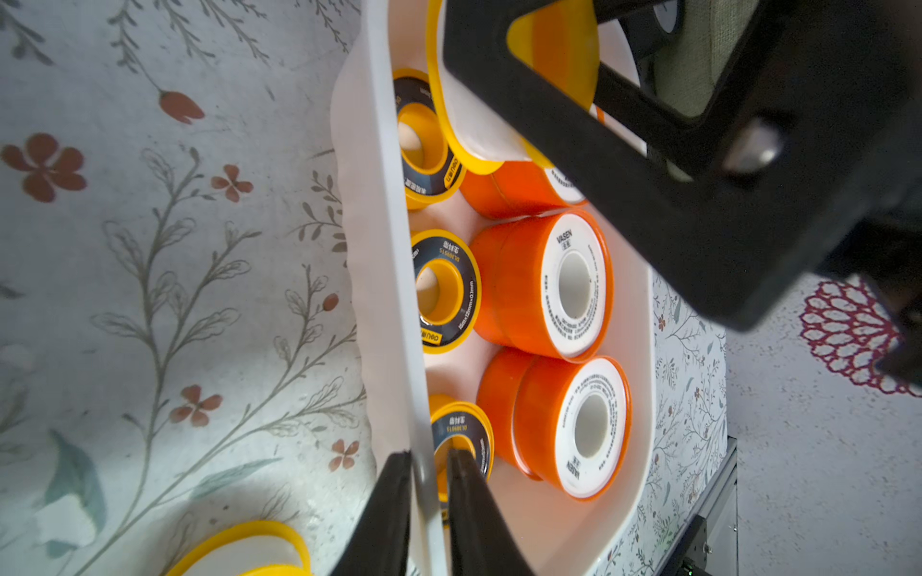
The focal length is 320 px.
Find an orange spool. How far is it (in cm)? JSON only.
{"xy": [542, 258], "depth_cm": 14.3}
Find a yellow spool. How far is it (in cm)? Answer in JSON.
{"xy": [462, 428], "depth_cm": 15.1}
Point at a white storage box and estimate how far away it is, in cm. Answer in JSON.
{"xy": [564, 533], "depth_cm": 16.1}
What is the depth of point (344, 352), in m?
0.14
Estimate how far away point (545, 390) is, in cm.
15.6
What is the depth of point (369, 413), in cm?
14.4
